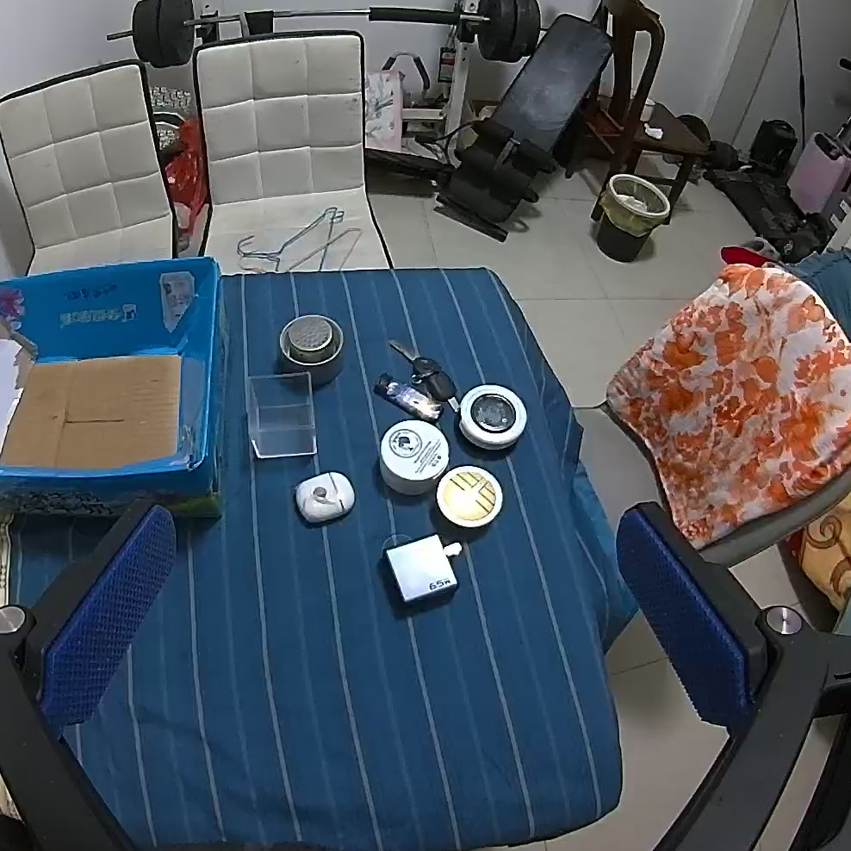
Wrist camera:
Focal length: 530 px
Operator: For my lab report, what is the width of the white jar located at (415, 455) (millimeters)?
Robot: 69 mm.
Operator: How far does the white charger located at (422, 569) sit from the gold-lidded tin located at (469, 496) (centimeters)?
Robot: 9.0 cm.
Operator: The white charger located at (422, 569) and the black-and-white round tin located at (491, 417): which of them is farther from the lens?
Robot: The black-and-white round tin.
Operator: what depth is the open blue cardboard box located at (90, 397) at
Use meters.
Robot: 0.560 m.
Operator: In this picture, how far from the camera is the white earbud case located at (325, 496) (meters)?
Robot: 0.502 m.
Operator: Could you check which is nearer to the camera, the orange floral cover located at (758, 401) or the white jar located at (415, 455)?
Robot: The white jar.
